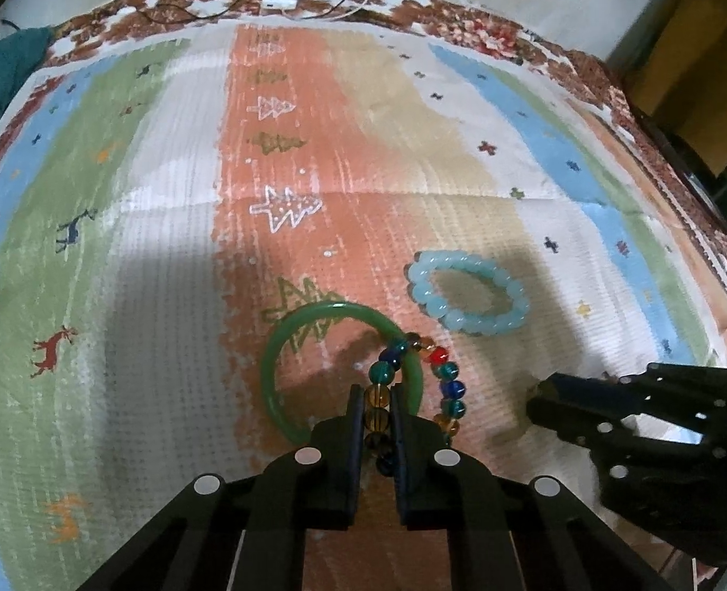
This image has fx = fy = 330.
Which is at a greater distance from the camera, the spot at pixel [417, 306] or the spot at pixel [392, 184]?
spot at pixel [392, 184]
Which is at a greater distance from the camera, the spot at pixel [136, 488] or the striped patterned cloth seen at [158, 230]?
striped patterned cloth seen at [158, 230]
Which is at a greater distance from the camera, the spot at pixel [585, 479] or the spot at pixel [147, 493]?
spot at pixel [585, 479]
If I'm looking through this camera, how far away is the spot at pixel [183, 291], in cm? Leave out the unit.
14.1
